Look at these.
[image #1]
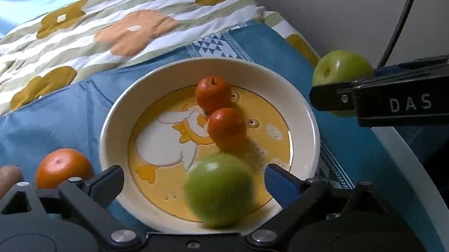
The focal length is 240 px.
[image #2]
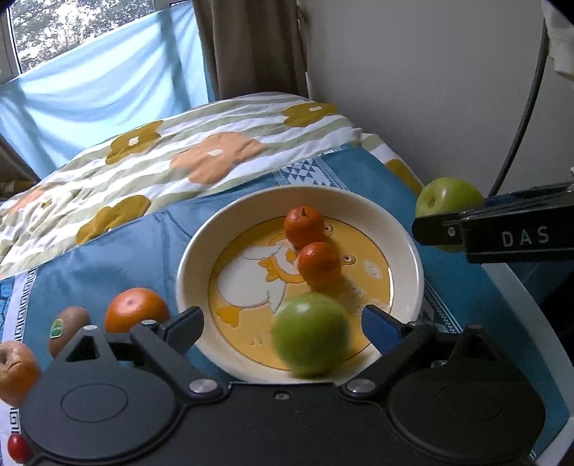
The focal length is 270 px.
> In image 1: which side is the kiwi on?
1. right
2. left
2
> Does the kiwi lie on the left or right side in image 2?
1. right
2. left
2
